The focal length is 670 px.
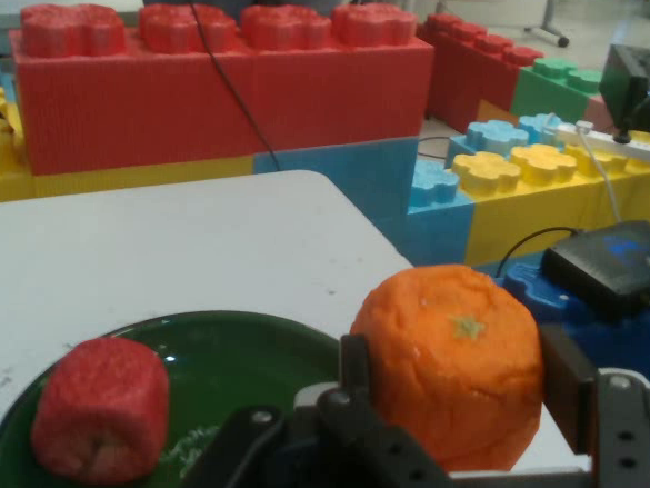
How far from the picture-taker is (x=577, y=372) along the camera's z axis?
152mm

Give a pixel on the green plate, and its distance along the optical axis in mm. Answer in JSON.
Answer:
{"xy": [240, 356], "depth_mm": 457}

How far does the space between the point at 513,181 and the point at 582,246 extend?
1.130 feet

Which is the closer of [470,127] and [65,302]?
[65,302]

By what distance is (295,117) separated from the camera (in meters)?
1.000

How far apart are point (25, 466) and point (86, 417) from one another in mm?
53

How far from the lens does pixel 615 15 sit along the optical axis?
168.61 inches

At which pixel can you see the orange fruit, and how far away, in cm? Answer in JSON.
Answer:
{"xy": [452, 360], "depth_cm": 16.3}

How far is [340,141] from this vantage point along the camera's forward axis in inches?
41.72

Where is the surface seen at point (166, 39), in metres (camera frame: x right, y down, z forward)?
(-0.206, -0.265, 0.882)

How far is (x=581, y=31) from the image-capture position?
3.937 m

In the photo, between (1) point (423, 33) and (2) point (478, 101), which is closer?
(2) point (478, 101)

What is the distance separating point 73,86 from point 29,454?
0.589 meters

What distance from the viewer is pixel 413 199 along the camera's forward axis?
4.023 feet

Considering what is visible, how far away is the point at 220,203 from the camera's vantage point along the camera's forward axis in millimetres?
666

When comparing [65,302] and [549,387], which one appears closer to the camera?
[549,387]

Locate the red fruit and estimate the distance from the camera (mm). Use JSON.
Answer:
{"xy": [100, 410], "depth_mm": 345}

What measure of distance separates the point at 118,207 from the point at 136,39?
1.230ft

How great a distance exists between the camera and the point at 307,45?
0.963 metres

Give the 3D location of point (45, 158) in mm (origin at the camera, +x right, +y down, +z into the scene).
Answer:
(-362, -111, 881)
